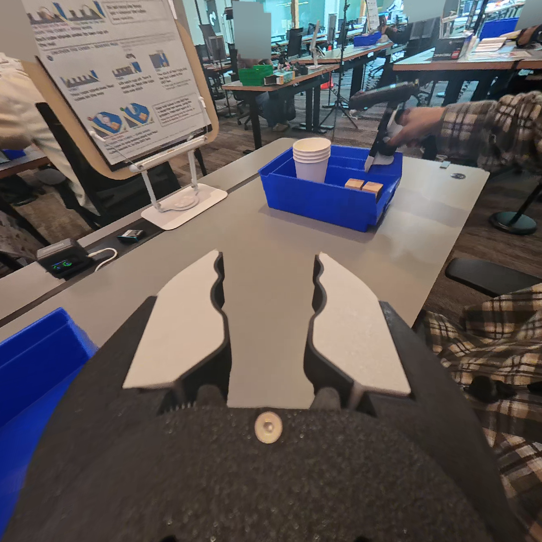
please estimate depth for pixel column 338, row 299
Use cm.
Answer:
9.1
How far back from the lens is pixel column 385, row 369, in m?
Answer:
0.066
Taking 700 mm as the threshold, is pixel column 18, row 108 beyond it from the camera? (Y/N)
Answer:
Y
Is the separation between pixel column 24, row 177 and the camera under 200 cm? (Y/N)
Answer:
N
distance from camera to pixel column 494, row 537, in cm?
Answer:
3.9
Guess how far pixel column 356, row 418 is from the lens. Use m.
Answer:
0.051
